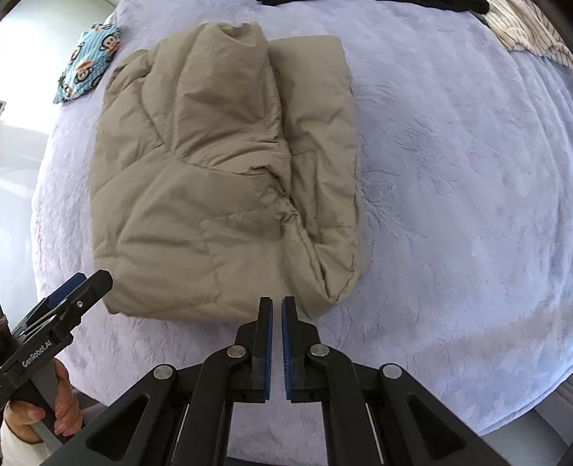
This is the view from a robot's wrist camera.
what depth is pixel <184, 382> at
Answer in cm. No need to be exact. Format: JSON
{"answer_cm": 6}
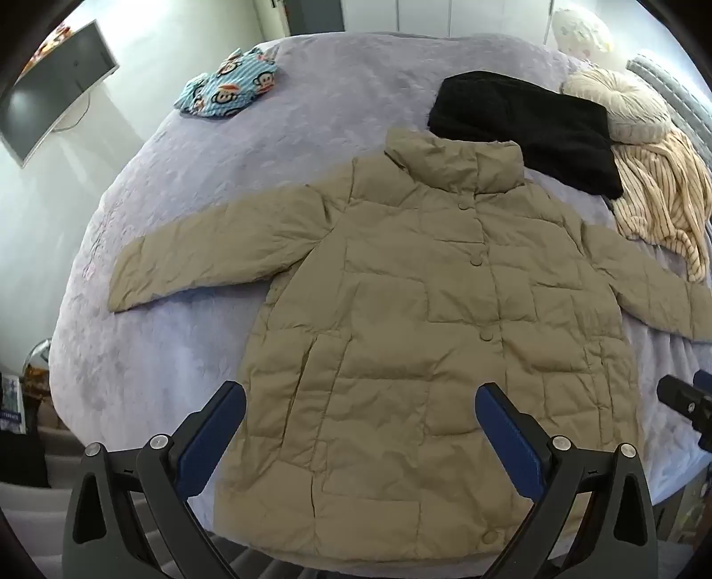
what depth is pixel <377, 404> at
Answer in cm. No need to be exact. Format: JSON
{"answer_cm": 27}
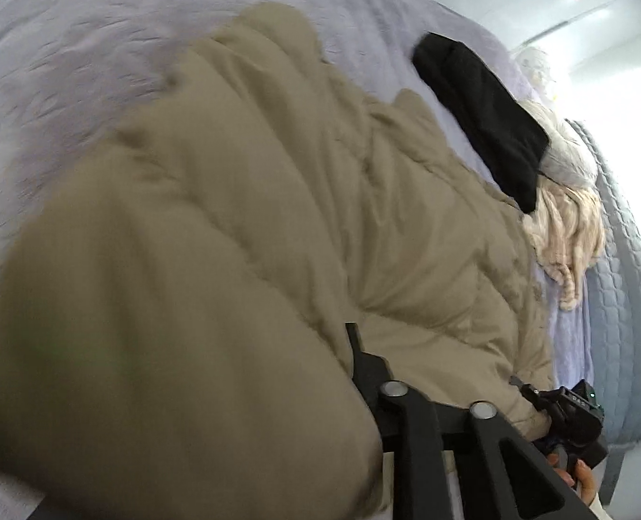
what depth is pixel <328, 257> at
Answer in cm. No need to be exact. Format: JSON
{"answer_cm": 11}
